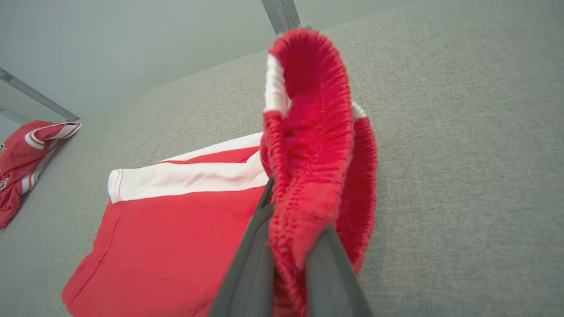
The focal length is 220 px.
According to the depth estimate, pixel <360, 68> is 21.1 centimeters from the camera.
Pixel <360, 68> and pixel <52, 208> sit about 44.7 centimeters from each other.
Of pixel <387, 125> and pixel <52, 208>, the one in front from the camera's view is pixel <387, 125>.
